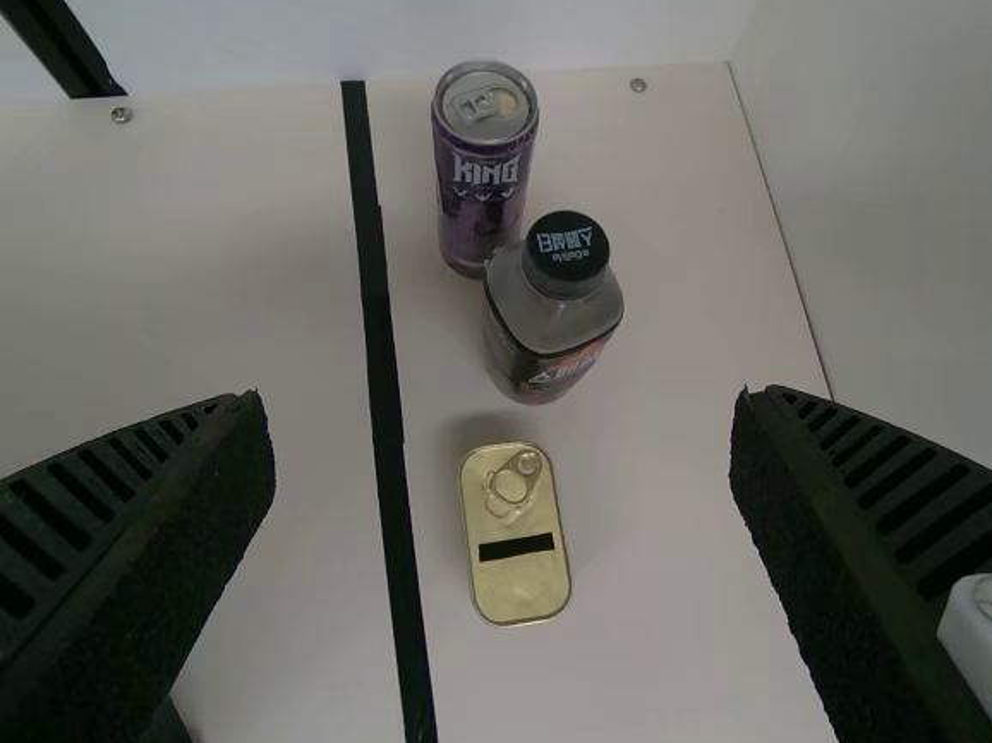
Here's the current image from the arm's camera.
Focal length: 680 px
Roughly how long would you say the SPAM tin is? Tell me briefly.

around 101 millimetres

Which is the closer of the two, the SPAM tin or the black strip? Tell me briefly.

The SPAM tin is nearer.

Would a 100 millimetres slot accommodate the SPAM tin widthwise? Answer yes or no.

yes

